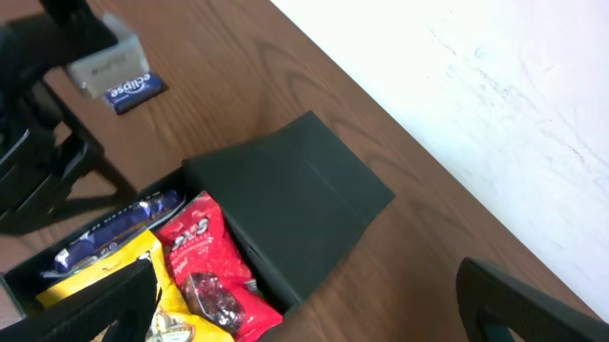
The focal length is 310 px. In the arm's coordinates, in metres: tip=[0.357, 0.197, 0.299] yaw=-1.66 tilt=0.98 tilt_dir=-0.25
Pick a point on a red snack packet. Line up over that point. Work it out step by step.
Red snack packet: pixel (207, 269)
Where the gripper would land: (244, 328)
Gap right in the picture ≈ -0.042 m
Gap up in the picture ≈ 0.053 m
Picture right, in the arm's axes = (cos(yaw), sin(yaw)) = (cos(-1.66), sin(-1.66)) = (-0.089, -0.996)
Picture up, in the arm's axes = (-sin(yaw), cos(yaw)) = (0.996, -0.089)
Move = gap right · picture right + gap up · picture up = -0.042 · (-0.089, -0.996) + 0.053 · (0.996, -0.089) = (0.057, 0.037) m
Goal = tip + move = (0.357, 0.197) + (0.057, 0.037) = (0.414, 0.234) m
Distance to move = √(0.057² + 0.037²) = 0.068 m
Lined up before moving (within 0.02 m)? 0.068 ≥ 0.02, so no
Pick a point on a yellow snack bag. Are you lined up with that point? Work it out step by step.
Yellow snack bag: pixel (176, 326)
Where the gripper would land: (244, 328)
Gap right in the picture ≈ -0.061 m
Gap up in the picture ≈ 0.001 m
Picture right, in the arm's axes = (cos(yaw), sin(yaw)) = (cos(-1.66), sin(-1.66)) = (-0.089, -0.996)
Picture up, in the arm's axes = (-sin(yaw), cos(yaw)) = (0.996, -0.089)
Move = gap right · picture right + gap up · picture up = -0.061 · (-0.089, -0.996) + 0.001 · (0.996, -0.089) = (0.006, 0.061) m
Goal = tip + move = (0.357, 0.197) + (0.006, 0.061) = (0.363, 0.258) m
Distance to move = √(0.006² + 0.061²) = 0.061 m
Lined up (within 0.02 m)? 0.061 ≥ 0.02, so no
